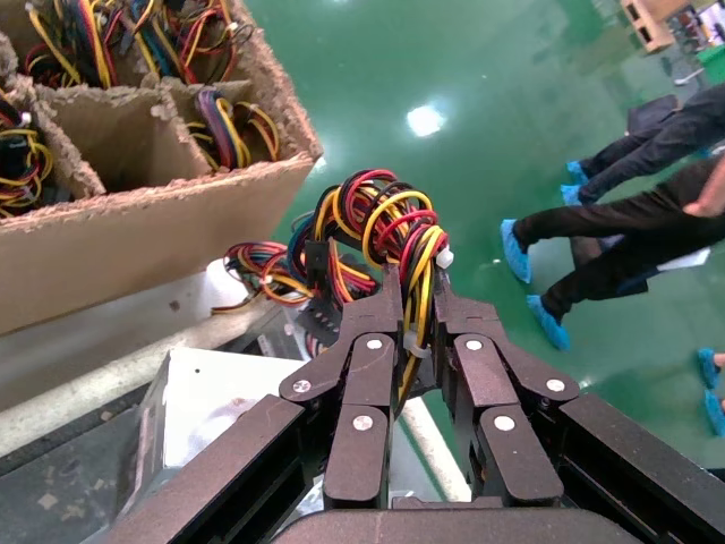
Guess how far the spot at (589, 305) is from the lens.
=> 2.331 m
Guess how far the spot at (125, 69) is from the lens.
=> 0.394 m
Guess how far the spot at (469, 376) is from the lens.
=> 0.102 m
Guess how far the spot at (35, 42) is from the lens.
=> 0.371 m
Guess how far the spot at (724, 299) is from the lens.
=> 3.442 m
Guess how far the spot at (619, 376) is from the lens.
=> 2.272 m
